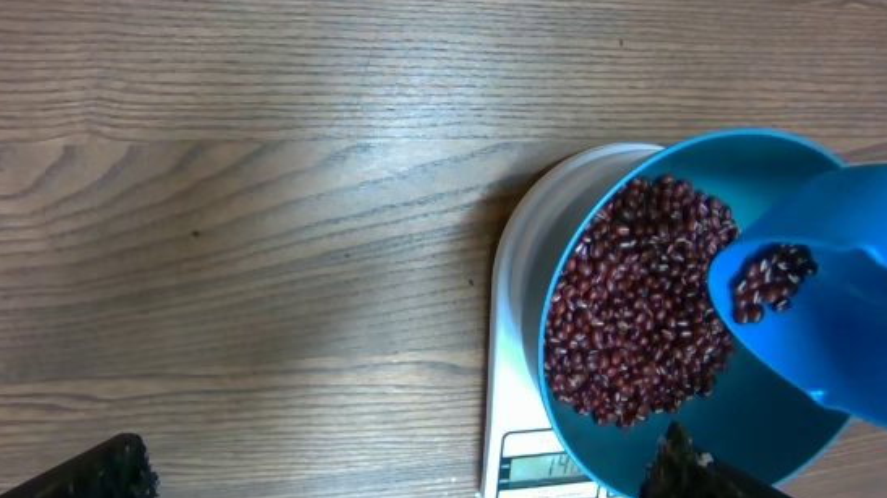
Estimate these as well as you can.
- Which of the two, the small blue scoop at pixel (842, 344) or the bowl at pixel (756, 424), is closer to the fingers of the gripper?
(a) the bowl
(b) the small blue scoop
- b
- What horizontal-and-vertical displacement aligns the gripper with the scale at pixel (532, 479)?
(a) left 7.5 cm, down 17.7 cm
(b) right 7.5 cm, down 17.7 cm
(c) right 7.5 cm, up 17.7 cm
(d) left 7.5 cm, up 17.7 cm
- b
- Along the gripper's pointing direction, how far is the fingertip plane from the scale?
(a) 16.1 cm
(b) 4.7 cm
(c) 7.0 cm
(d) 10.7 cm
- a
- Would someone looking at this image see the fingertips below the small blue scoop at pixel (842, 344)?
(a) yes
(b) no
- a
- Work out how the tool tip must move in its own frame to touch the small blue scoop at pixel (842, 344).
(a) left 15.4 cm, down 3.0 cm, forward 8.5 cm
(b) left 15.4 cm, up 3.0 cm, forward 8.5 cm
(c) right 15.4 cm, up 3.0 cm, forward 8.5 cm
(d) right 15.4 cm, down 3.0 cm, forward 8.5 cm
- d
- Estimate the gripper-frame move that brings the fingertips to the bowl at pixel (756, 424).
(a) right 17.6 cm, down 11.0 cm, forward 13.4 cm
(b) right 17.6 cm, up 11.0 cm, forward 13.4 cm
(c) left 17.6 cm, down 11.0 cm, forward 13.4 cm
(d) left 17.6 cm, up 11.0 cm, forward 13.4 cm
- a
